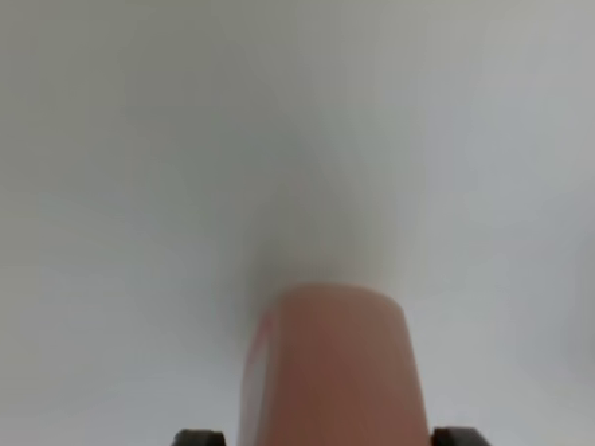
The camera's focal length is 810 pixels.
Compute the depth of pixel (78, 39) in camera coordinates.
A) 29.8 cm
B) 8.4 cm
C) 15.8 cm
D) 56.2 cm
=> C
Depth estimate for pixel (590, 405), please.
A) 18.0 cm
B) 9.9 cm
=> A
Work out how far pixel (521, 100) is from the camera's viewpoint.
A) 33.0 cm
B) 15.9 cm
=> B
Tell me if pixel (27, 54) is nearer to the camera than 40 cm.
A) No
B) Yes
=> B
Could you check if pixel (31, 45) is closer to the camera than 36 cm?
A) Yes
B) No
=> A
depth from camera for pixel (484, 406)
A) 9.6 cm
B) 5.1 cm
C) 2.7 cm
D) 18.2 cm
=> D
